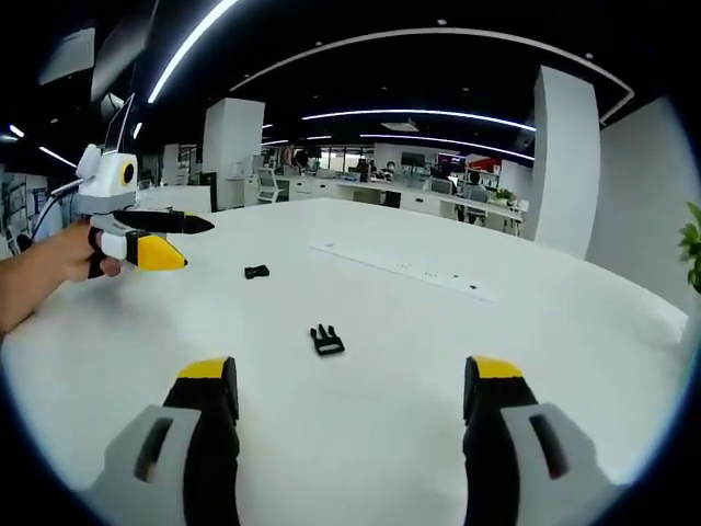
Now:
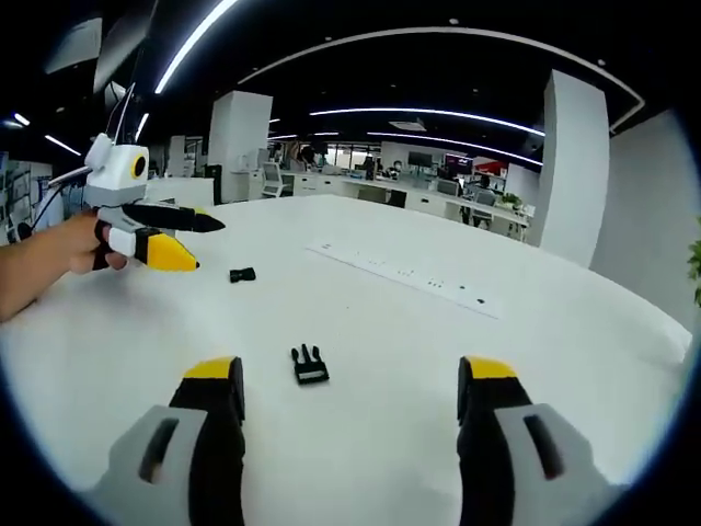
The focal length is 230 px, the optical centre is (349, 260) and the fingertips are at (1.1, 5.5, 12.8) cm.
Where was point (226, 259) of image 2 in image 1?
[231, 260]
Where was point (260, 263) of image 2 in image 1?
[269, 262]
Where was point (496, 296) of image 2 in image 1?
[493, 286]
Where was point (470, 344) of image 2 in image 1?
[469, 335]
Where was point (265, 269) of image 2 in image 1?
[275, 266]
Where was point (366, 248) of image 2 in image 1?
[366, 246]
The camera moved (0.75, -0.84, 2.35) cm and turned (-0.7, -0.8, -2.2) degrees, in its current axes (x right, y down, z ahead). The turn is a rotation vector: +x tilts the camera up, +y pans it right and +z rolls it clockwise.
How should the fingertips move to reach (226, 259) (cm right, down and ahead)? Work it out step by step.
Match in image 1: (231, 260)
Lens distortion: too large to triangulate
Depth by eye ≈ 27.2 cm
Right of the camera ≈ -16.2 cm
Down from the camera ≈ -0.2 cm
Offset = (right, down, depth) − fingertips = (-16.2, -0.2, 27.2) − (1.1, 5.5, 12.8) = (-17.3, -5.7, 14.4) cm
Between the fingers? no
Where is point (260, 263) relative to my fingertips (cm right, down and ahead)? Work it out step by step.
Match in image 1: (269, 262)
Lens distortion: too large to triangulate
Depth by eye ≈ 27.1 cm
Right of the camera ≈ -11.1 cm
Down from the camera ≈ 0.4 cm
Offset = (right, down, depth) − fingertips = (-11.1, 0.4, 27.1) − (1.1, 5.5, 12.8) = (-12.2, -5.1, 14.3) cm
Between the fingers? no
